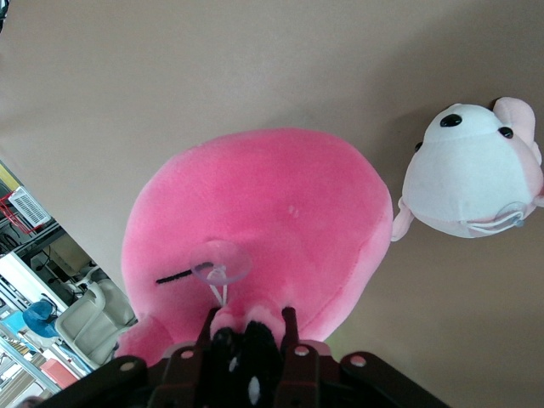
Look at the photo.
Operator: what depth is pixel (485, 380) at
A) 588 millimeters B) 357 millimeters
Robot: A) 588 millimeters
Operator: The small white-and-pale-pink puppy plush at (472, 178) vs the toy at (264, 212), which is nearer the lens?
A) the small white-and-pale-pink puppy plush B) the toy
Robot: B) the toy
Operator: How much distance separates the camera from pixel (356, 118)?
A) 429 millimeters B) 865 millimeters C) 1229 millimeters D) 609 millimeters
Robot: A) 429 millimeters
